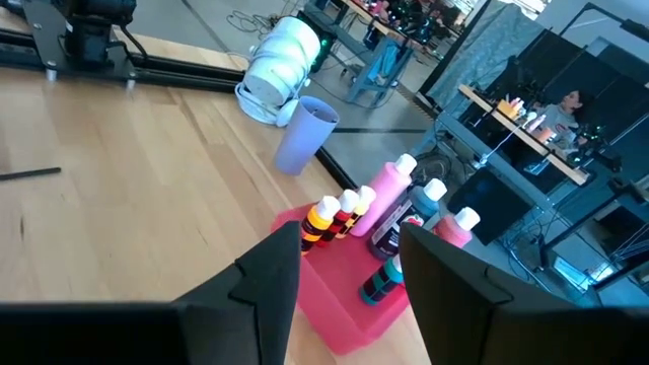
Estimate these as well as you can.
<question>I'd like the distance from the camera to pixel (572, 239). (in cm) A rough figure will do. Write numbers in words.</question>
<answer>Three hundred seventeen centimetres.</answer>
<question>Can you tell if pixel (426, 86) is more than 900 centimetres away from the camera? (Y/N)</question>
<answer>N.</answer>
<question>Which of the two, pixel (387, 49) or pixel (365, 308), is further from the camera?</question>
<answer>Pixel (387, 49).</answer>
